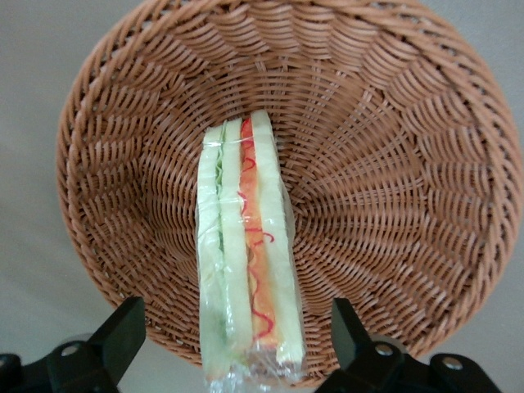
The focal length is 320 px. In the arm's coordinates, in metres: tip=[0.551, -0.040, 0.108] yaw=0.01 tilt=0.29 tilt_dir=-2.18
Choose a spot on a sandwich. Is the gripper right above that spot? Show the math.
Sandwich: pixel (246, 262)
Going straight down, the gripper lands at: (240, 302)
Error right in the image ≈ 0.002 m
Error up in the image ≈ 0.020 m
Image right, in the arm's axes = (cos(yaw), sin(yaw)) = (cos(0.01), sin(0.01)) = (1.000, 0.010)
Image up, in the arm's axes = (-sin(yaw), cos(yaw)) = (-0.010, 1.000)
Move = error right · image right + error up · image up = 0.002 · (1.000, 0.010) + 0.020 · (-0.010, 1.000) = (0.002, 0.020) m
Goal = tip + move = (0.551, -0.040) + (0.002, 0.020) = (0.553, -0.020) m
Length of the move = √(0.002² + 0.020²) = 0.02010 m
Lined up (within 0.02 m)? 0.02010 ≥ 0.02, so no
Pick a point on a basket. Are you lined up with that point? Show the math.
Basket: pixel (393, 164)
Going straight down, the gripper lands at: (240, 302)
Error right in the image ≈ 0.086 m
Error up in the image ≈ 0.049 m
Image right, in the arm's axes = (cos(yaw), sin(yaw)) = (cos(0.01), sin(0.01)) = (1.000, 0.010)
Image up, in the arm's axes = (-sin(yaw), cos(yaw)) = (-0.010, 1.000)
Move = error right · image right + error up · image up = 0.086 · (1.000, 0.010) + 0.049 · (-0.010, 1.000) = (0.086, 0.050) m
Goal = tip + move = (0.551, -0.040) + (0.086, 0.050) = (0.637, 0.010) m
Length of the move = √(0.086² + 0.050²) = 0.099 m
Lined up (within 0.02 m)? 0.099 ≥ 0.02, so no
